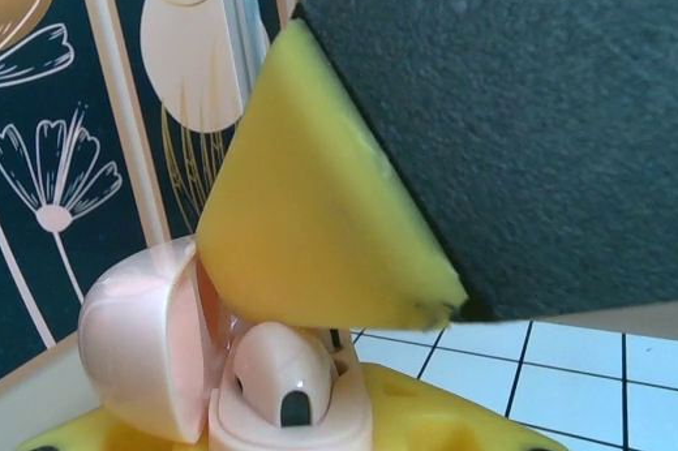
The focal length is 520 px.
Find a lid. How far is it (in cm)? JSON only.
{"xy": [154, 321], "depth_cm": 6.2}
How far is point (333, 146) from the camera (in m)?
0.055
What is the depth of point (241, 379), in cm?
6.5
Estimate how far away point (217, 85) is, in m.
0.789
